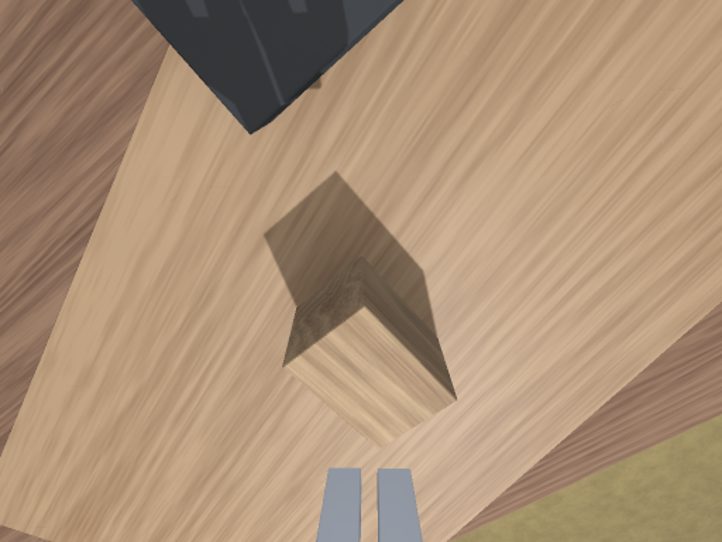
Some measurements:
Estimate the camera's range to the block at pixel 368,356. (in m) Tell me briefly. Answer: The z-distance from the camera to the block at pixel 368,356 is 0.189 m.
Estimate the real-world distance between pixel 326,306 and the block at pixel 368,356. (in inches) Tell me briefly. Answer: As the crow flies, pixel 326,306 to the block at pixel 368,356 is 1.4 in.
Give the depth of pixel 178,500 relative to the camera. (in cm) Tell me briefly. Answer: Pixel 178,500 appears at a camera distance of 30.6 cm.
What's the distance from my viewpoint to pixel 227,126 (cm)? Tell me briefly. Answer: Measured from the camera, pixel 227,126 is 19.8 cm away.
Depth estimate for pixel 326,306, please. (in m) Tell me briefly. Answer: Measured from the camera, pixel 326,306 is 0.208 m away.
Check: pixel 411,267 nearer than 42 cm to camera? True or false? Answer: True.
